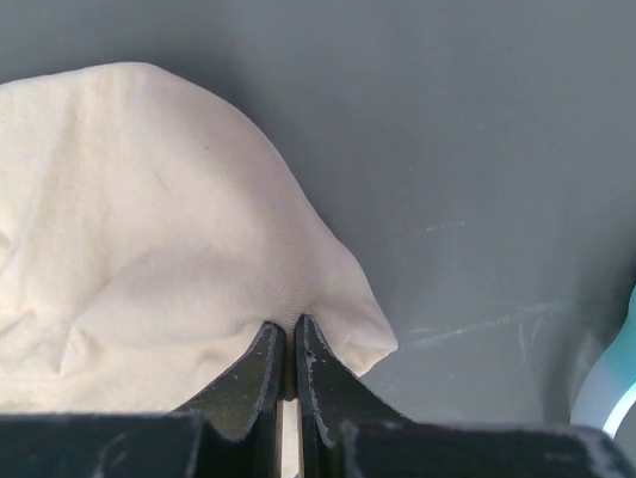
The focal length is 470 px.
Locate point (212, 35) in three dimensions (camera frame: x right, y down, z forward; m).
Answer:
(-0.052, -0.100, 0.233)

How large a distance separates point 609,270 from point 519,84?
10.7 cm

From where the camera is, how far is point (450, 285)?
0.818 feet

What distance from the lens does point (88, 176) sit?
23.0 centimetres

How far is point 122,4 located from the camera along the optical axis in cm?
23.3

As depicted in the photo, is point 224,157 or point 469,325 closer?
point 224,157

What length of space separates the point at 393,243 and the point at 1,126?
0.21m

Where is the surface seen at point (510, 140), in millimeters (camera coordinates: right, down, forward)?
(95, -49, 236)

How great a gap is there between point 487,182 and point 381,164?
5.4cm

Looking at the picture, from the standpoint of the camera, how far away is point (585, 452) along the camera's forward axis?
3.2 centimetres

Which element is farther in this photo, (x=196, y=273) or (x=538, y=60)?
(x=538, y=60)

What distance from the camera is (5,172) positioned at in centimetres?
23.6

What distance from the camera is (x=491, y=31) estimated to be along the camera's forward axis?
22.9cm

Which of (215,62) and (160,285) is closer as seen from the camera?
(160,285)

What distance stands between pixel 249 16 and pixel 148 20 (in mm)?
51

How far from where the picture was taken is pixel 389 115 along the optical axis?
23.6cm

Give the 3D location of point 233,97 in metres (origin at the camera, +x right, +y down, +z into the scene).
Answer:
(-0.043, -0.071, 0.238)

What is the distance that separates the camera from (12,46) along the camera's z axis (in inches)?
9.34

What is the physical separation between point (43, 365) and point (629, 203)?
0.32 m

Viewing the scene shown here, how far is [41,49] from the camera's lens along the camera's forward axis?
0.24 metres

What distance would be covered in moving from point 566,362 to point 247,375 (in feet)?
0.74
